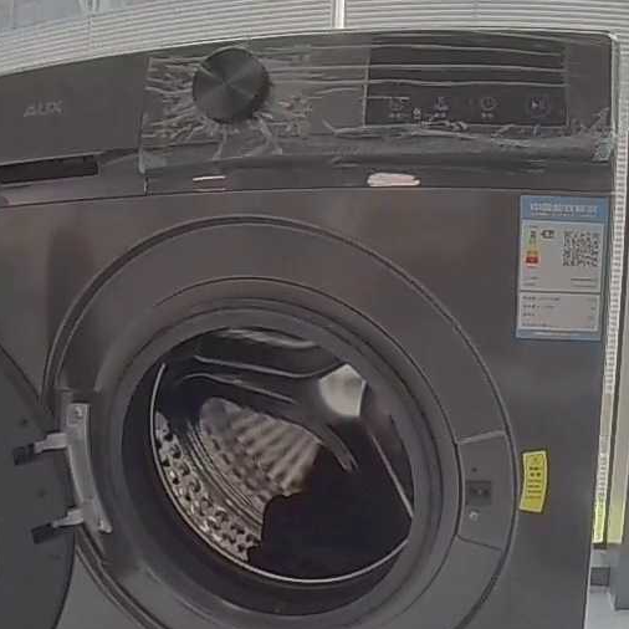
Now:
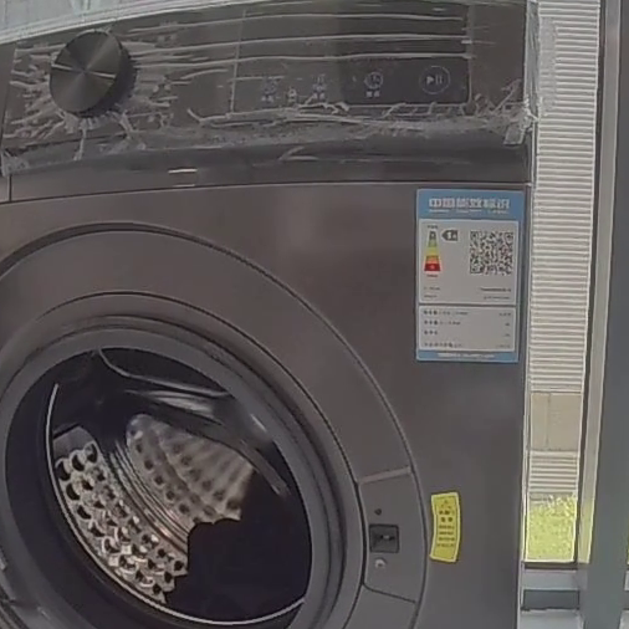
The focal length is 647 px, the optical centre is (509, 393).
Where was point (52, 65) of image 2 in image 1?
[192, 75]
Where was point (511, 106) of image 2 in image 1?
[601, 129]
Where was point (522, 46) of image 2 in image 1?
[608, 79]
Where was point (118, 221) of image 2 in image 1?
[251, 215]
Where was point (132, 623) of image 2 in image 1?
[227, 582]
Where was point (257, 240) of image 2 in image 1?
[380, 234]
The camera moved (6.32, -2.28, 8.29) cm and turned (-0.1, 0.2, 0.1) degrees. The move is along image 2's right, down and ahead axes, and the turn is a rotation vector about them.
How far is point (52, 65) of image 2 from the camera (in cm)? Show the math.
Same point in image 1: (192, 75)
Lens distortion: too large to triangulate
Depth ≈ 36.5 cm
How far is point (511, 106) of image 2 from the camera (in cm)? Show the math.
Same point in image 1: (601, 129)
Lens distortion: too large to triangulate
Depth ≈ 36.9 cm
